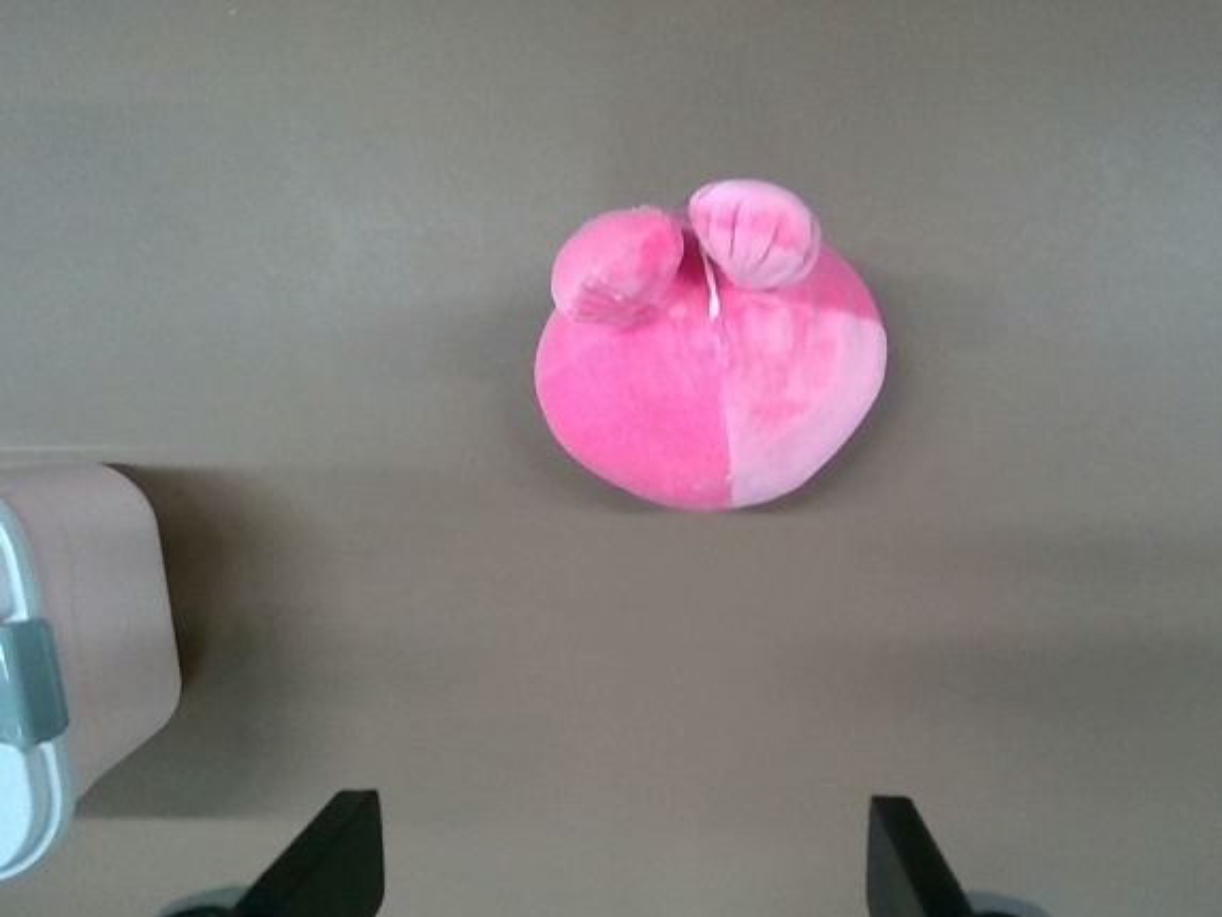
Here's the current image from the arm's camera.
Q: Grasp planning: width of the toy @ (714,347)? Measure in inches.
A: 6.9 inches
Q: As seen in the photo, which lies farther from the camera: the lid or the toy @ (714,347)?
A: the lid
